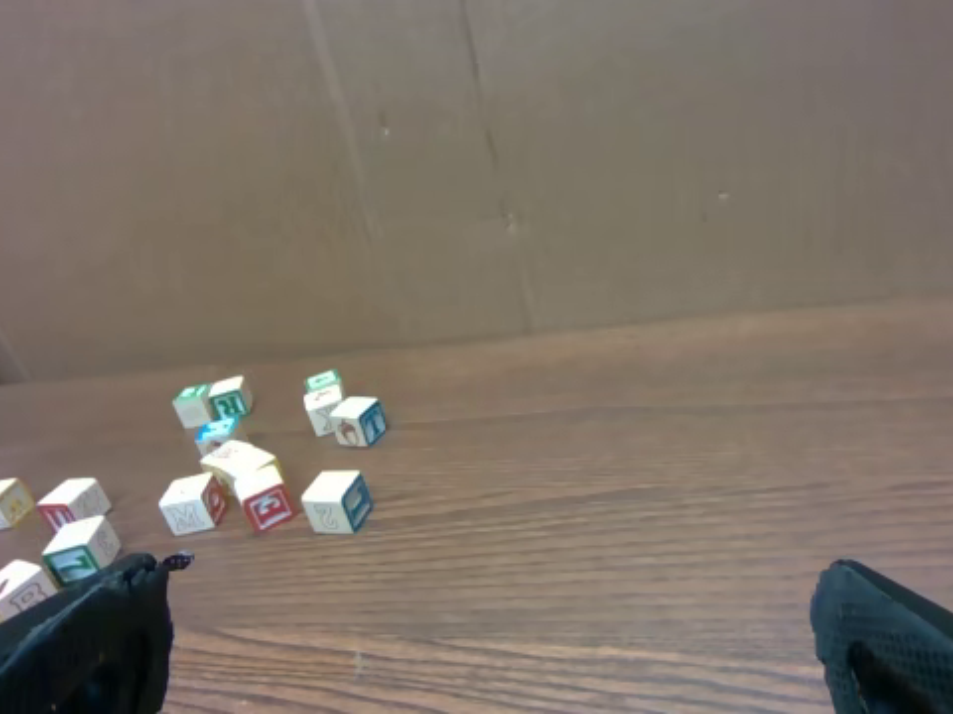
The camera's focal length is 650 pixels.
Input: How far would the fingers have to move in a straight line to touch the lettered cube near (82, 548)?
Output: Approximately 0.446m.
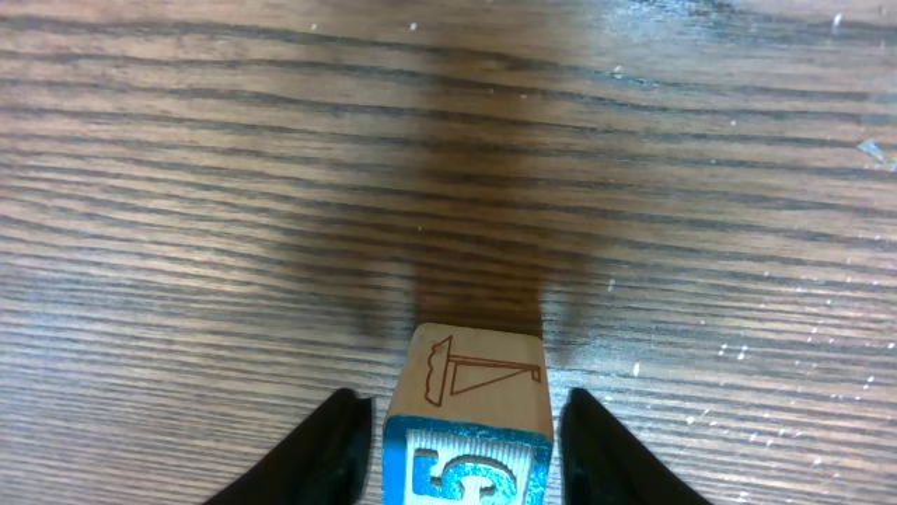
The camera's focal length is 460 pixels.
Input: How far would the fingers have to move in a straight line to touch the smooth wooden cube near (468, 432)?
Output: Approximately 0.018m.
